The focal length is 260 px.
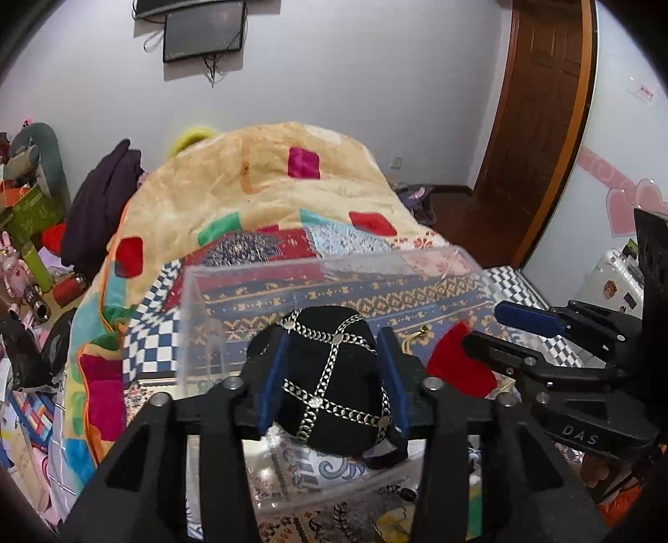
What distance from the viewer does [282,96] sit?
1.126m

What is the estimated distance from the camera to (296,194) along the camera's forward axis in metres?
0.519

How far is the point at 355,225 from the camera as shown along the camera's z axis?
0.517 m

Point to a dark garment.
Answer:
[104,205]

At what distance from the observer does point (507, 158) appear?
1562 millimetres

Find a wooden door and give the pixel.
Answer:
(538, 109)

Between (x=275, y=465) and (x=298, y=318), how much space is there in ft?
0.393

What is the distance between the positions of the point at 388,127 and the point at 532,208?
1.202m

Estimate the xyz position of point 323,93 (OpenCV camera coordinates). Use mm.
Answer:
(-63, -984, 1187)

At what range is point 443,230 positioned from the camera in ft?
5.109

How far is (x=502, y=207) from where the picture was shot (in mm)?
1735

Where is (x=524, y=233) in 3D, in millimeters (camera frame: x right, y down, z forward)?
(1441, -276, 1552)

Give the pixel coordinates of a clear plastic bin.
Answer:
(334,267)

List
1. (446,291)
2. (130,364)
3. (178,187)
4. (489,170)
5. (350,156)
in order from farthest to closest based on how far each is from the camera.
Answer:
(489,170) → (350,156) → (178,187) → (446,291) → (130,364)

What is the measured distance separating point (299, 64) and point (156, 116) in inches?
31.32

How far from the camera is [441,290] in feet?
0.956

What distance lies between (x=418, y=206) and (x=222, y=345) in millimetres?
1452

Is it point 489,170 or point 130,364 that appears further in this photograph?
point 489,170

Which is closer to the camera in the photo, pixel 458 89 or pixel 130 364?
pixel 130 364

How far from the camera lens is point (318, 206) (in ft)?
1.689
